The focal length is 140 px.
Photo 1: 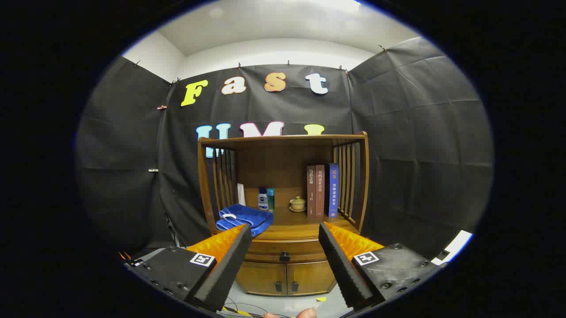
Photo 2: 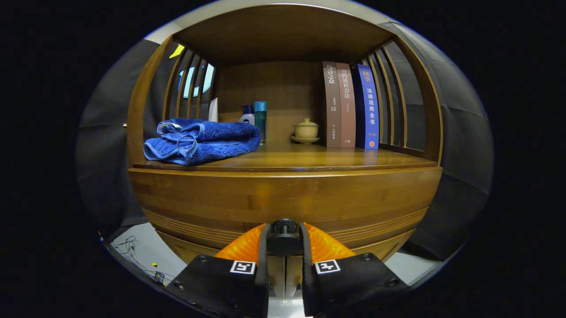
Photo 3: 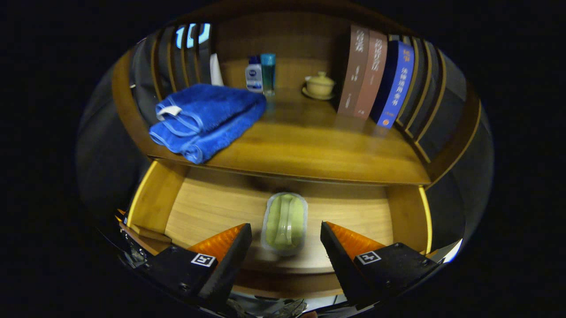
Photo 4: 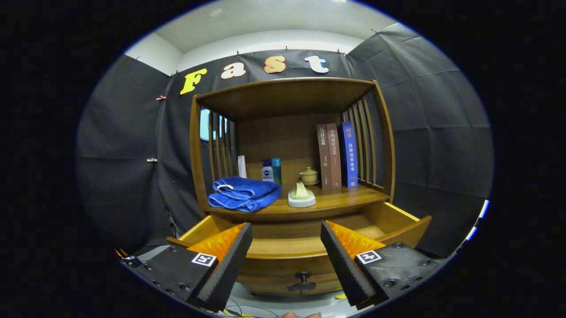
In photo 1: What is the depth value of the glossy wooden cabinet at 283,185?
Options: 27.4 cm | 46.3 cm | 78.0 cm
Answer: 78.0 cm
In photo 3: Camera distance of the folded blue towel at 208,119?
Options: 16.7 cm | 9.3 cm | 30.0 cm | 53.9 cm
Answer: 16.7 cm
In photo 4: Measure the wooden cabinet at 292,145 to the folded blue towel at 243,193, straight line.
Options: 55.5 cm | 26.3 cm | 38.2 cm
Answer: 38.2 cm
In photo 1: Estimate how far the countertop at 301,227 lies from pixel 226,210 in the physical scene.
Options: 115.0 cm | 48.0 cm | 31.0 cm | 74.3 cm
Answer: 31.0 cm
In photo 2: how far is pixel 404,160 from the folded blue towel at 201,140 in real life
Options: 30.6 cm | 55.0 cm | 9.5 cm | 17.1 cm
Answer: 30.6 cm
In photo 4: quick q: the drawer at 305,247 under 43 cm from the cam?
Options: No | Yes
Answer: Yes
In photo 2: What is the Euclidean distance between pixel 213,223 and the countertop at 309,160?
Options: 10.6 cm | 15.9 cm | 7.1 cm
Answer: 15.9 cm
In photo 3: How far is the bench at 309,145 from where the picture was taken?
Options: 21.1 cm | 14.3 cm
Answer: 21.1 cm
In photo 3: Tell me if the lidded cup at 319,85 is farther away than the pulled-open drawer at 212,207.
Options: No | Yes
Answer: Yes
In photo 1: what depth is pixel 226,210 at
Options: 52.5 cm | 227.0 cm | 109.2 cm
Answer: 52.5 cm
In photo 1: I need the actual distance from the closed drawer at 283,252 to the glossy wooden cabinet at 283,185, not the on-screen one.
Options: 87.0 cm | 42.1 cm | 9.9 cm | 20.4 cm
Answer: 42.1 cm
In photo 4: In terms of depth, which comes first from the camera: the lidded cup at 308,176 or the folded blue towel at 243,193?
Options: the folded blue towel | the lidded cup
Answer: the folded blue towel
